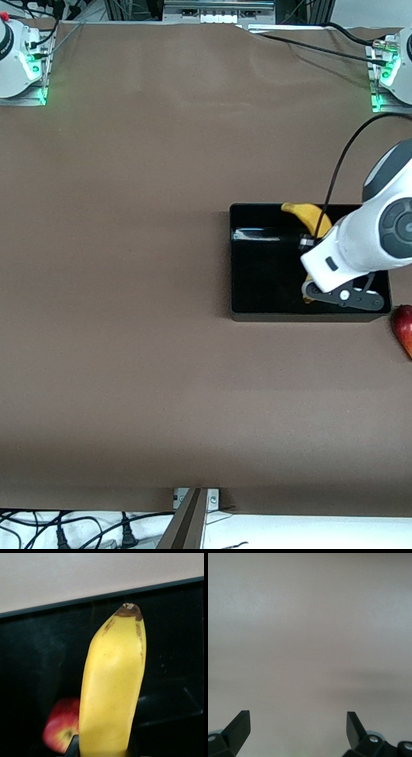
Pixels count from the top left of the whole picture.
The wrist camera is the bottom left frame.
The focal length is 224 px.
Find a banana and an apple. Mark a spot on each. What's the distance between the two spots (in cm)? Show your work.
Banana: pixel (112, 713), depth ≈ 12.7 cm
Apple: pixel (62, 725), depth ≈ 29.2 cm
Difference across the image ≈ 8.8 cm
Depth difference = 29.2 − 12.7 = 16.5 cm
Distance = √(difference across the image² + depth difference²) = √(8.8² + 16.5²) = 18.7 cm
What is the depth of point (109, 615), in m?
0.304
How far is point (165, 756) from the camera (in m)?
0.316
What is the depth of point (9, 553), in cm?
26.4
